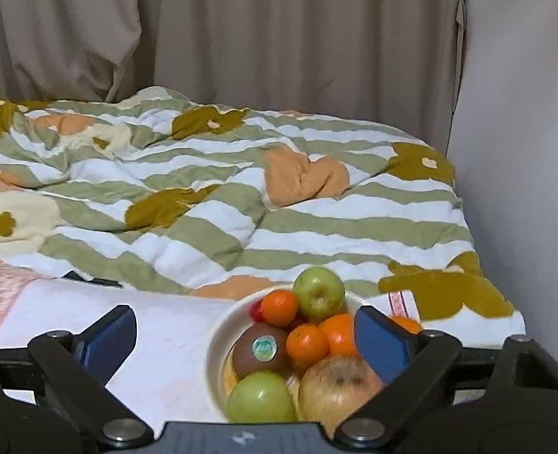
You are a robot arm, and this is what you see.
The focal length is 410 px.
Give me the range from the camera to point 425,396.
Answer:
7.0 cm, roughly.
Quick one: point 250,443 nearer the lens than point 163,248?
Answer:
yep
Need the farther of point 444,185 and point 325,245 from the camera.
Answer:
It would be point 444,185.
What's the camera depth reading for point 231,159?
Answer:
Point 231,159 sits about 105.5 cm away.
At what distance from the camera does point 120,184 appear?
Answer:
Depth: 92.2 cm.
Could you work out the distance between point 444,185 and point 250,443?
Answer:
It comes to 105.3 cm.
